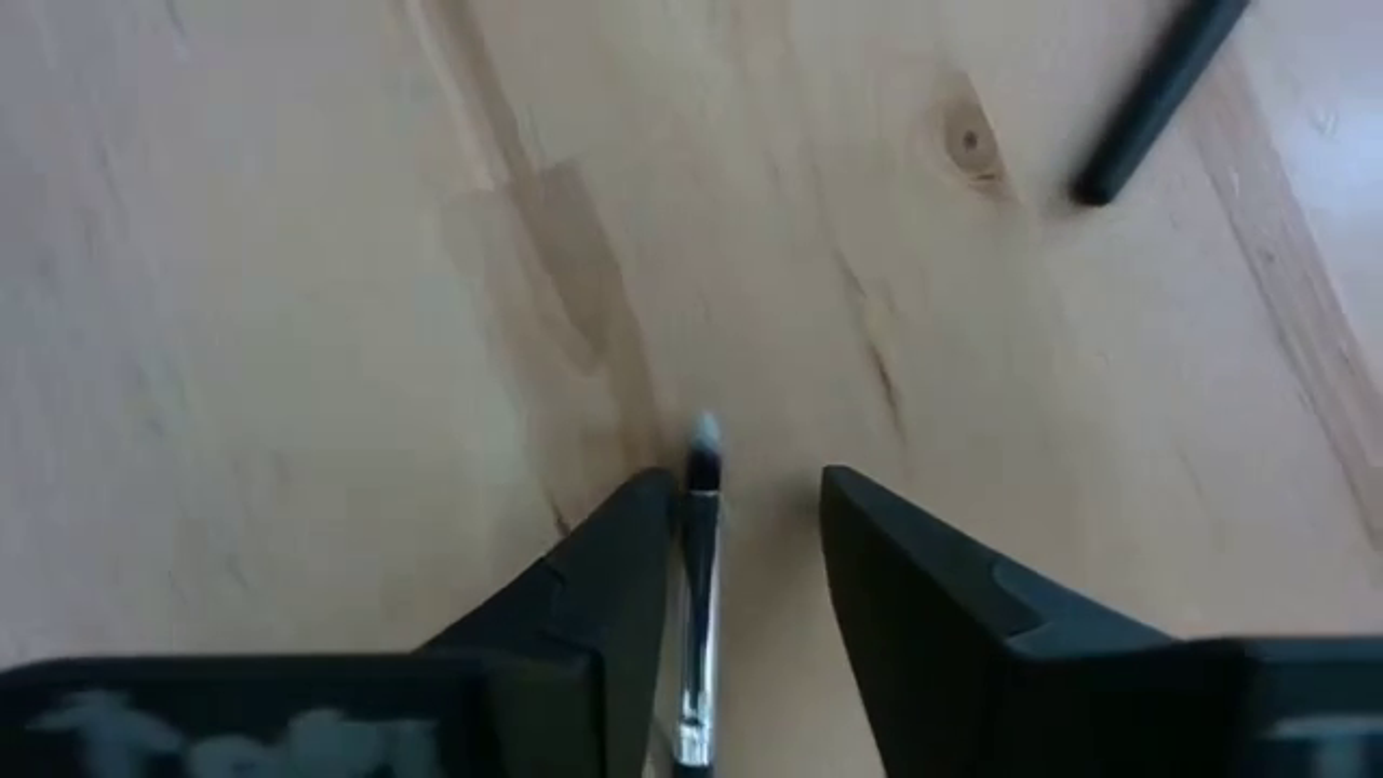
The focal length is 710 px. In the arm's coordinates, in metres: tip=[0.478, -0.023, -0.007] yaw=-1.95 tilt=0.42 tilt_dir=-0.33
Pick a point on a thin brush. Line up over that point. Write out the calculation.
Thin brush: pixel (701, 616)
Spot straight below the gripper: (755, 502)
Error right in the image ≈ -0.009 m
Error up in the image ≈ -0.016 m
Image right, in the arm's axes = (cos(yaw), sin(yaw)) = (cos(-1.95), sin(-1.95)) = (-0.370, -0.929)
Image up, in the arm's axes = (-sin(yaw), cos(yaw)) = (0.929, -0.370)
Move = error right × image right + error up × image up = -0.009 × (-0.370, -0.929) + (-0.016) × (0.929, -0.370) = (-0.012, 0.014) m
Goal = tip + move = (0.478, -0.023) + (-0.012, 0.014) = (0.466, -0.009) m
Distance to move = √((-0.012)² + 0.014²) = 0.018 m
Lined up before moving (within 0.02 m)? 0.018 < 0.02, so yes
